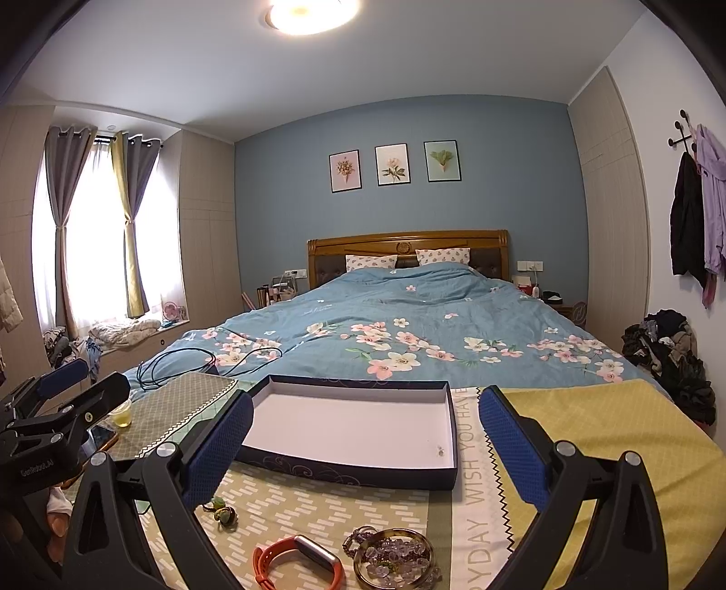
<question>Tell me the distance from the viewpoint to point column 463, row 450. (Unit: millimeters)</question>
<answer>283 millimeters</answer>
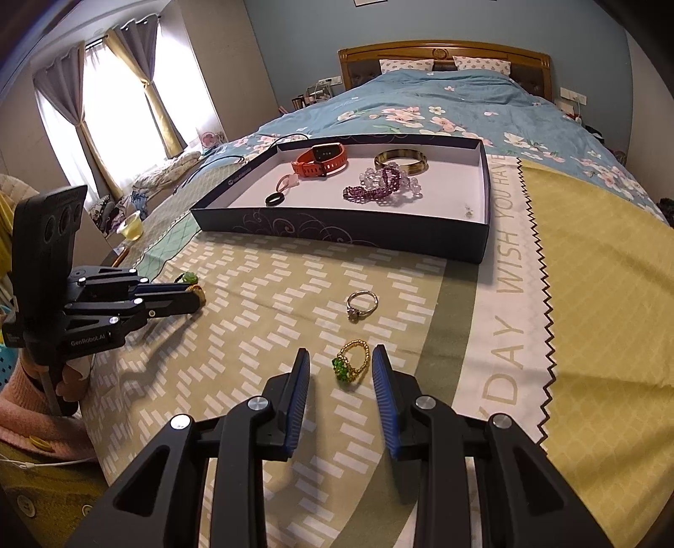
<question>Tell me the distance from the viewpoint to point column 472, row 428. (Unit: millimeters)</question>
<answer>68 millimeters</answer>
